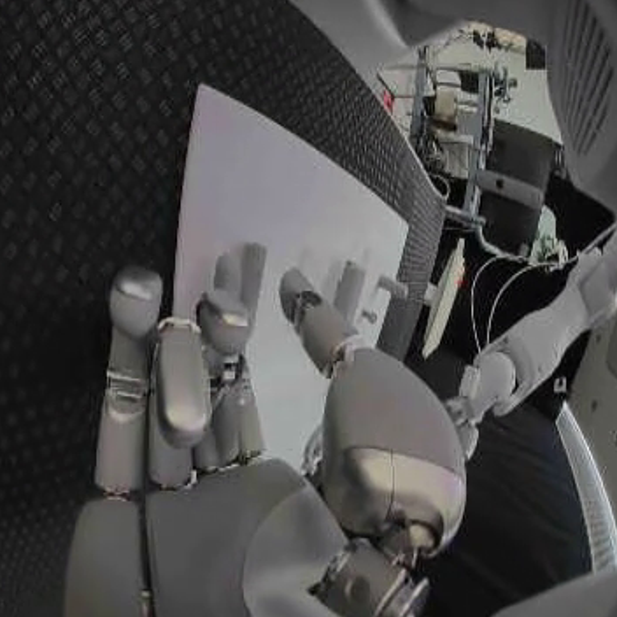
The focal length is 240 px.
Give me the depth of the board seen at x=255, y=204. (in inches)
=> 5.8
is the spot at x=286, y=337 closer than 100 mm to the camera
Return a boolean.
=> false
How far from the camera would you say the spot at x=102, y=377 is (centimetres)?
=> 10.0
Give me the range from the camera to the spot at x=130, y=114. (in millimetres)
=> 77
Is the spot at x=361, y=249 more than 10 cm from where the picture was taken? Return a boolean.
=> true
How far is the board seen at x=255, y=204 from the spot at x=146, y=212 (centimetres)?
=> 6.9
